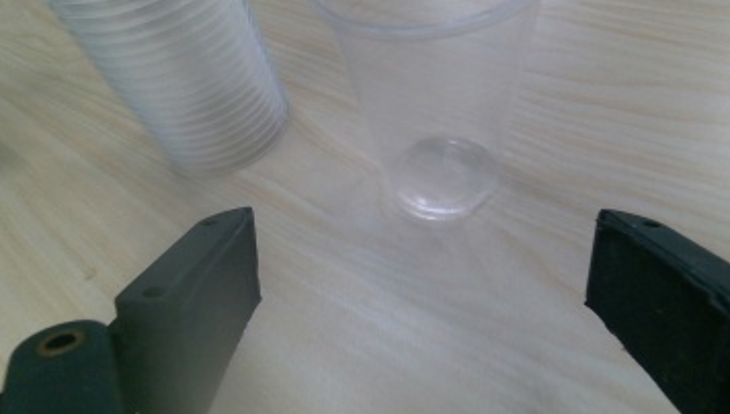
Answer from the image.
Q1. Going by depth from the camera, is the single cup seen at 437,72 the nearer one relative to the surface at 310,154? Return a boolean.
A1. True

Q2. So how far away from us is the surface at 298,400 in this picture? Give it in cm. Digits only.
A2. 15.1

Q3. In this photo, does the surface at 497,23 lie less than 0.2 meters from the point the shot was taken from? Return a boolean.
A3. True

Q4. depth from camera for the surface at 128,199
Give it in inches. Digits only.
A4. 8.8

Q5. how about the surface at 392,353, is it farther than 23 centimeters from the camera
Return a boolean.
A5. False

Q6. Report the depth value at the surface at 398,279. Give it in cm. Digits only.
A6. 17.0

